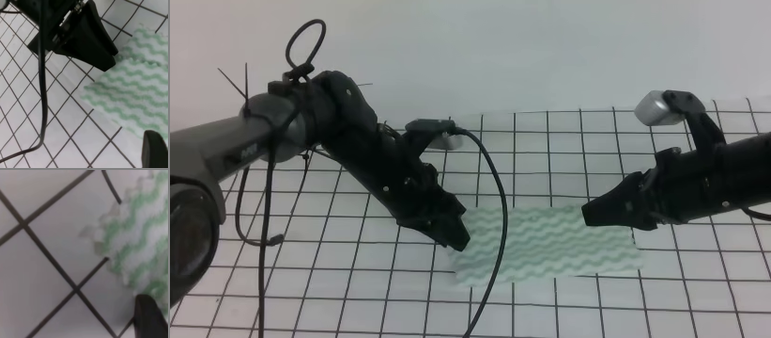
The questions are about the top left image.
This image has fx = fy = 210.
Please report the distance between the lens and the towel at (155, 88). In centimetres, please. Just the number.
23.8

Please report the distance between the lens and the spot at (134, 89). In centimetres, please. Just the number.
25.2

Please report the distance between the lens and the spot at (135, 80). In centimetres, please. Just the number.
25.5

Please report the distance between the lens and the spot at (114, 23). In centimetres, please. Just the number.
30.9

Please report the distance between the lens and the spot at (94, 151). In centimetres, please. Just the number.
25.7

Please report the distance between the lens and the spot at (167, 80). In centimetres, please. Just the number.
23.3

